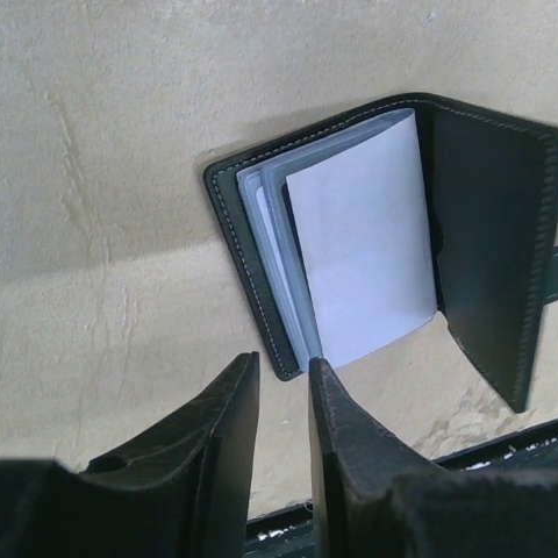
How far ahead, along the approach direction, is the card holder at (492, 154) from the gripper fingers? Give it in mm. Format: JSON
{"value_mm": 52}

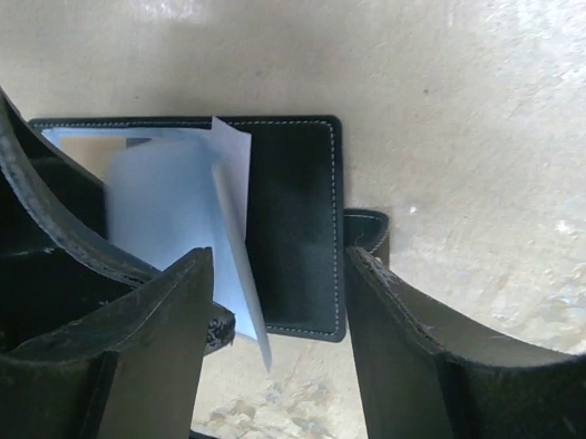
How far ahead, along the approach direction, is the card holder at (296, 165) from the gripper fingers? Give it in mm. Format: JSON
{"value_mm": 61}

